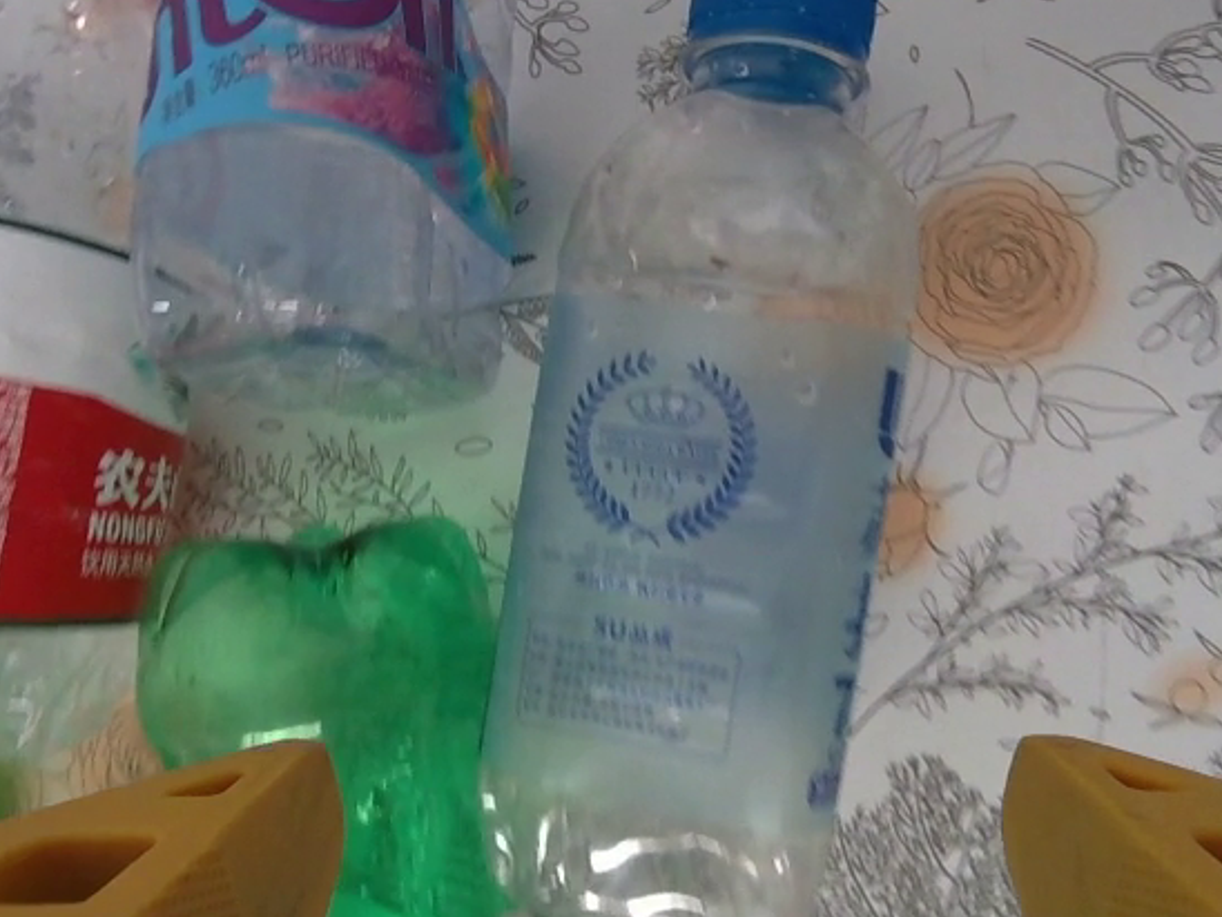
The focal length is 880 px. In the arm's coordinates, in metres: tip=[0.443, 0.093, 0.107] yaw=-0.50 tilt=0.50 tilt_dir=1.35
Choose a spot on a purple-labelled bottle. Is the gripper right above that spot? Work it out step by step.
Purple-labelled bottle: at (319, 132)
Where the gripper would land: (708, 701)
Gap right in the image ~ -0.049 m
Gap up in the image ~ 0.080 m
Image right, in the arm's axes = (cos(yaw), sin(yaw)) = (cos(-0.50), sin(-0.50)) = (0.878, -0.479)
Image up, in the arm's axes = (-sin(yaw), cos(yaw)) = (0.479, 0.878)
Move = gap right * image right + gap up * image up = -0.049 * (0.878, -0.479) + 0.080 * (0.479, 0.878) = (-0.005, 0.094) m
Target = tip + move = (0.443, 0.093) + (-0.005, 0.094) = (0.438, 0.187) m
Length of the move = sqrt((-0.005)**2 + 0.094**2) = 0.094 m
Lined up (within 0.02 m)? 0.094 >= 0.02, so no
